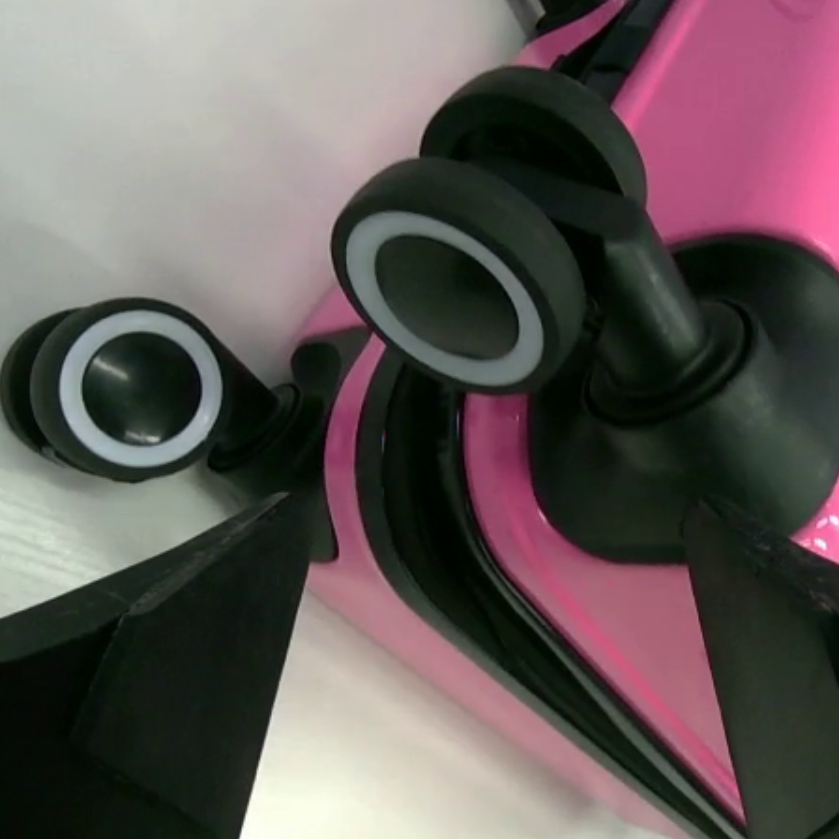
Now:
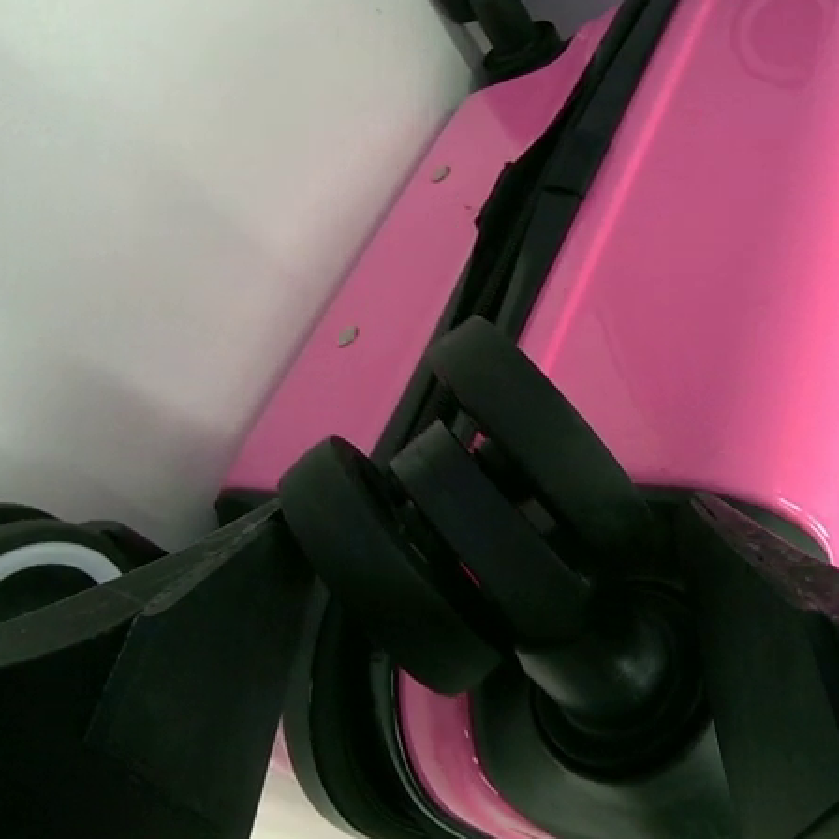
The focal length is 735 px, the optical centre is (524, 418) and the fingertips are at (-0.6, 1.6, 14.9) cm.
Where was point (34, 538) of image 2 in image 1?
[129, 307]
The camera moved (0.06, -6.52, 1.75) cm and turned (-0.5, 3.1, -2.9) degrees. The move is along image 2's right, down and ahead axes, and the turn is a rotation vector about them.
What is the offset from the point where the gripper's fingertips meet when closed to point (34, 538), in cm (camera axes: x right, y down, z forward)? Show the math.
Same point in image 1: (129, 307)
Lens distortion: small
Without the rotation = (129, 307) rotated by (0.5, -3.1, 2.9) degrees = (82, 275)
Disparity in y = 275 - 538 = -263 px
Pixels from centre = 275 - 418 = -143 px
Depth = (focal length × move down - pixels from centre × move ahead) / disparity = (735 × (-6.52) - (-143) × 1.75) / (-263) = (-4792.2 - (-250.25)) / (-263) = -4541.95 / (-263) = 17.3 cm
Right of the camera ≈ -11.7 cm
Down from the camera ≈ 2.9 cm
From the fingertips = (right, down, depth) - fingertips = (-11.7, 2.9, 17.3) - (-0.6, 1.6, 14.9) = (-11.1, 1.3, 2.4) cm
If I closed now, would that point be between the fingertips? no
